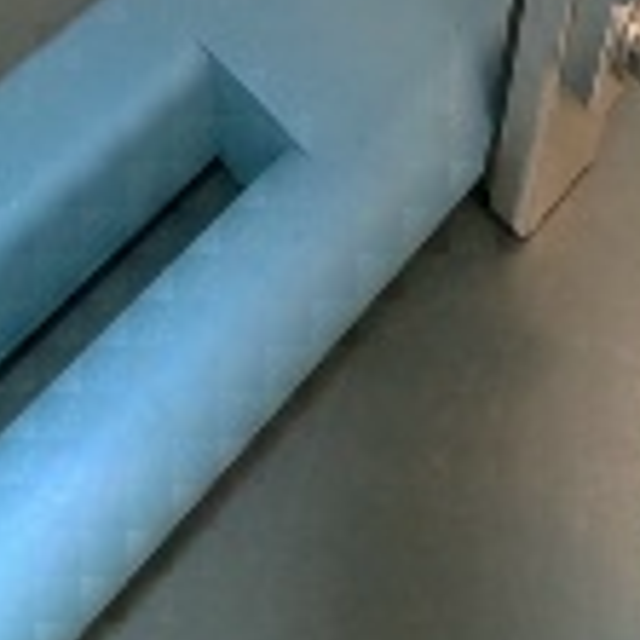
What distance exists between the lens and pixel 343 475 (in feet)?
0.39

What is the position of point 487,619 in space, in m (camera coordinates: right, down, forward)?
(0.020, 0.027, 0.111)

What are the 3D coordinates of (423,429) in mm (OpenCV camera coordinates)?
(14, 11, 122)

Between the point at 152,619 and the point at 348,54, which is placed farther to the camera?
the point at 348,54

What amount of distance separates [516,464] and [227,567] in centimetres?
3.8

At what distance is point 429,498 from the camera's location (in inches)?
4.64

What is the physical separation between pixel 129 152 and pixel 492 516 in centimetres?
6.4

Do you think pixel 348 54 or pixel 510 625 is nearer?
pixel 510 625

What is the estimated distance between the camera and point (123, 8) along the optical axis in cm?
13.7

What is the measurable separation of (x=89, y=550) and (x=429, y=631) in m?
0.04

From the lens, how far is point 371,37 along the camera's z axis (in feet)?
0.44

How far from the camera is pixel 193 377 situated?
115mm

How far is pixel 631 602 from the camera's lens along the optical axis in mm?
111

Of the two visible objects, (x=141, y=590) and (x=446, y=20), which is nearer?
(x=141, y=590)

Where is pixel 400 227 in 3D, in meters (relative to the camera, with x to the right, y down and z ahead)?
(0.012, -0.010, 0.130)

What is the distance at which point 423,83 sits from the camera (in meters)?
0.13

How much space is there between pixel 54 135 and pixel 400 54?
0.05 metres

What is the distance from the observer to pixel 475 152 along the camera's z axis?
13.6 centimetres

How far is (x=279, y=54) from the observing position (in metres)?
0.13

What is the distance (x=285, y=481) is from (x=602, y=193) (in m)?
0.06

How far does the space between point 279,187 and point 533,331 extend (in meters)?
0.04
